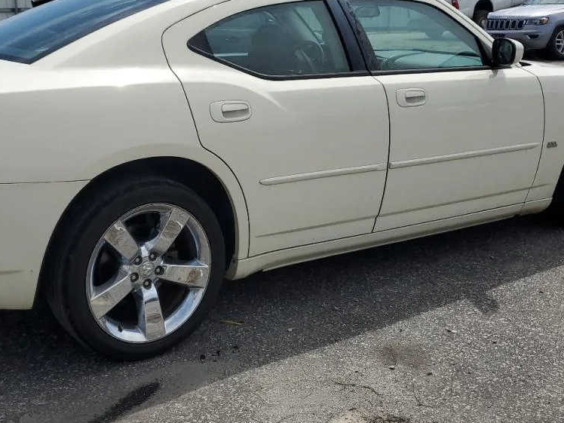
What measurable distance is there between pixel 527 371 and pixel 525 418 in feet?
1.35

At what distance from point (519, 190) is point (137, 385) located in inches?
103

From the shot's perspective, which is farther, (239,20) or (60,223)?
(239,20)

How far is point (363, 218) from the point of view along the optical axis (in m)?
3.99

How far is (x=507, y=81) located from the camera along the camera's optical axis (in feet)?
14.9

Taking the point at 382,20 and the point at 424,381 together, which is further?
the point at 382,20

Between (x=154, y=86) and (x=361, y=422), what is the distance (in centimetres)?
151

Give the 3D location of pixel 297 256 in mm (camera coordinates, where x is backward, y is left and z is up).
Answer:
(-3815, -70, -212)

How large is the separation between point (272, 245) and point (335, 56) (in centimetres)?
97

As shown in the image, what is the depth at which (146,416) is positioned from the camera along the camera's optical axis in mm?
2933

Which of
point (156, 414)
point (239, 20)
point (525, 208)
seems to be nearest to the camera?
point (156, 414)

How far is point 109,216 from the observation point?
3.07 metres

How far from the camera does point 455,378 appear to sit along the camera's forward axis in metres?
3.34

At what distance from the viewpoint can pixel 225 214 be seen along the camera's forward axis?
3.58 metres

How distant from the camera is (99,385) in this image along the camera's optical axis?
3.14 metres

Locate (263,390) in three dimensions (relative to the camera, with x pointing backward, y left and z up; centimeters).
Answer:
(-317, 7, -70)

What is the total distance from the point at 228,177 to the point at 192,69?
0.48 meters

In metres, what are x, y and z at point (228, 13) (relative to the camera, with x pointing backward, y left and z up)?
(-3.56, 0.24, 0.88)

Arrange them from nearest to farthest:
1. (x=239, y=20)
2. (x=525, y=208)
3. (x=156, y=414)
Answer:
(x=156, y=414) → (x=239, y=20) → (x=525, y=208)

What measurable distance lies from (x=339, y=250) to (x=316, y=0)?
122 centimetres

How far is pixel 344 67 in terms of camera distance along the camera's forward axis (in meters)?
3.90

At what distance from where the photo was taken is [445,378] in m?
3.34

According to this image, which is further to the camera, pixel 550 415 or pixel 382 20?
pixel 382 20
